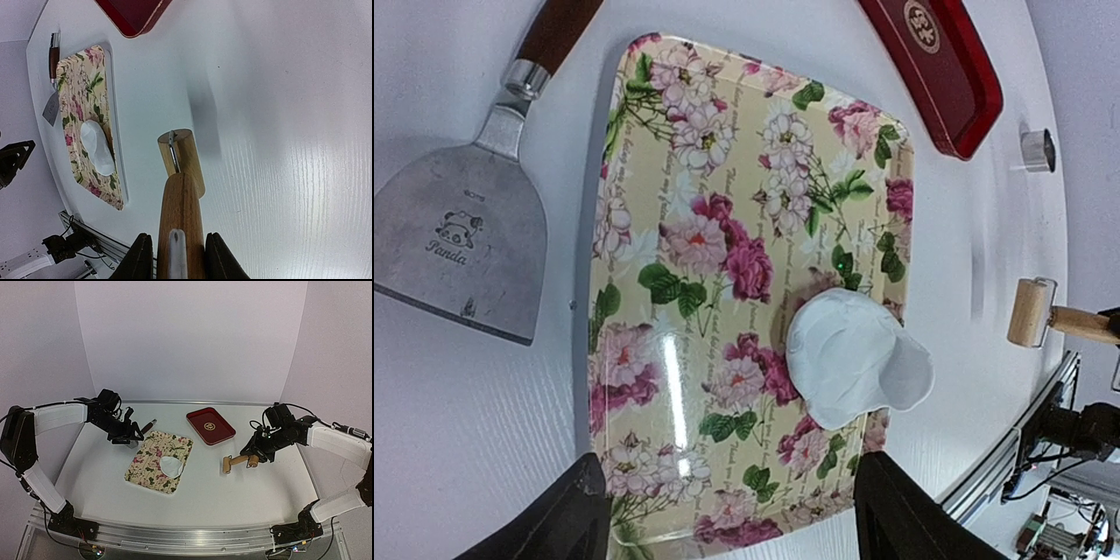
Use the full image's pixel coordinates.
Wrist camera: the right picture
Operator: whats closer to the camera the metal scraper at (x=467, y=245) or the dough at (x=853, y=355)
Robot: metal scraper
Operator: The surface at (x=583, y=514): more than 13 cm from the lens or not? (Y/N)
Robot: N
